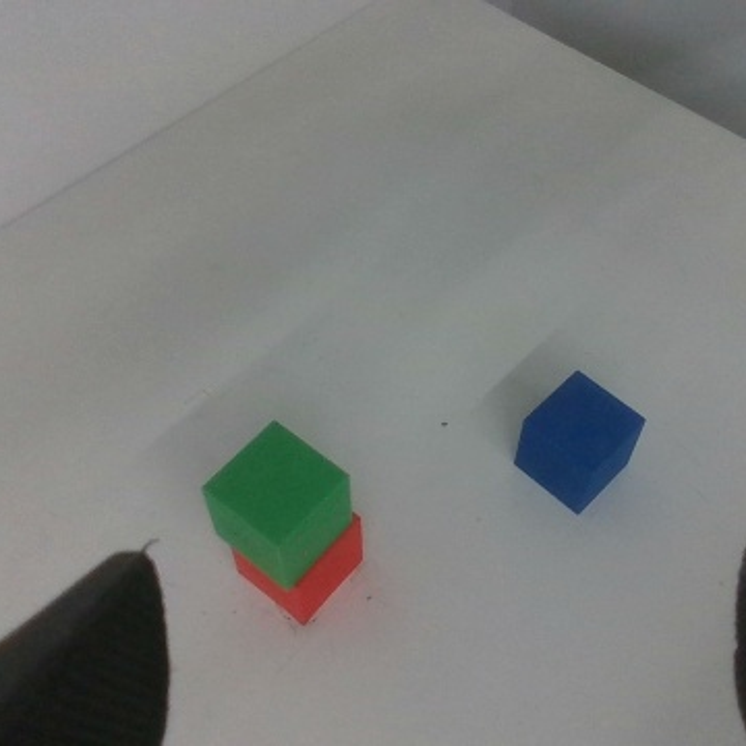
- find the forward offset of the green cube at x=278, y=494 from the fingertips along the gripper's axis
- 290 mm
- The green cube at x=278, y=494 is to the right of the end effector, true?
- no
